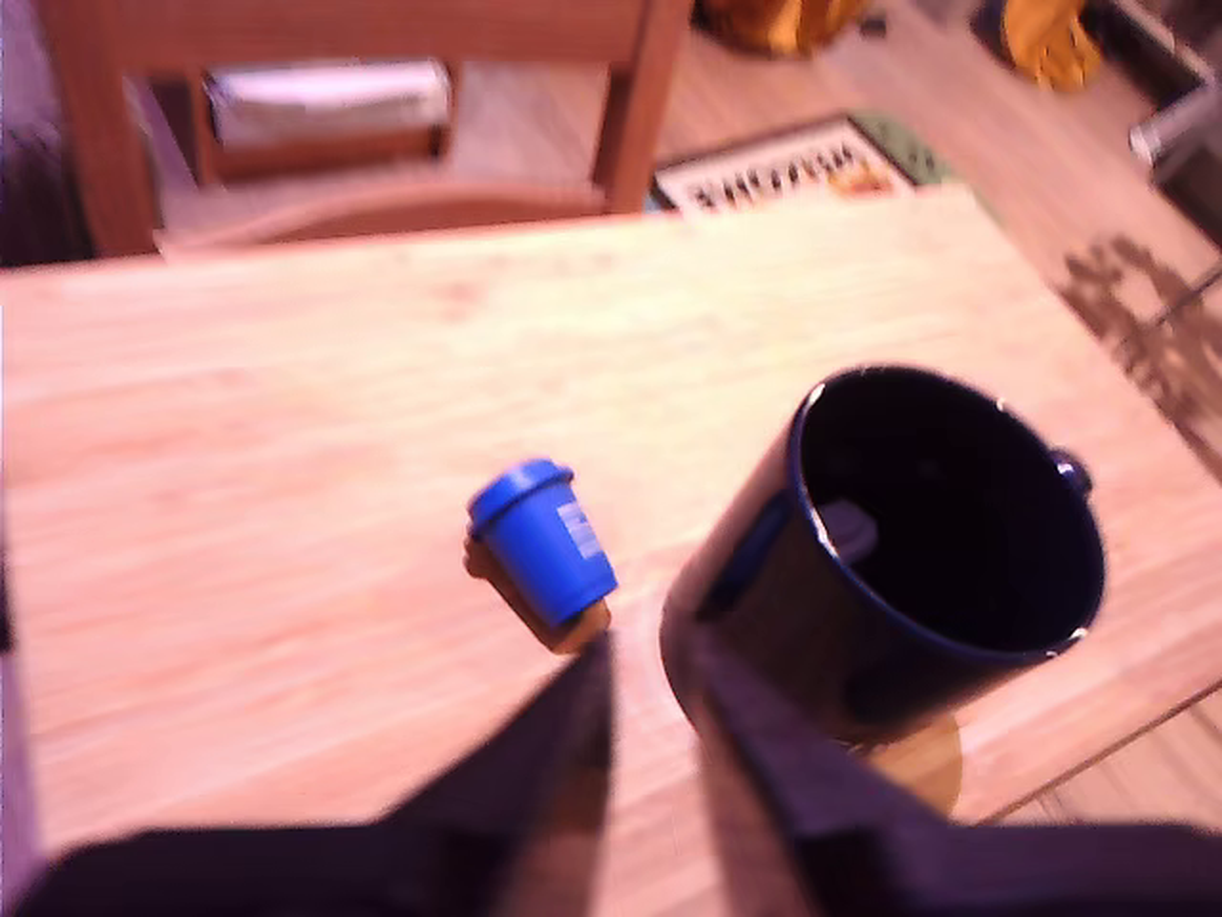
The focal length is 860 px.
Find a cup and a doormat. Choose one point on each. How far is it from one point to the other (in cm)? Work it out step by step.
Cup: at (905, 554), depth: about 26.2 cm
Doormat: at (854, 153), depth: about 180.5 cm
Difference in the image plane: about 79.2 cm
Depth difference = 180.5 - 26.2 = 154.3 cm
Distance = sqrt(difference in the image plane^2 + depth difference^2) = sqrt(79.2^2 + 154.3^2) = 173.4 cm
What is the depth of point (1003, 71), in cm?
223.9
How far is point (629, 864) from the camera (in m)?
0.229
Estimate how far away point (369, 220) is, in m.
0.503
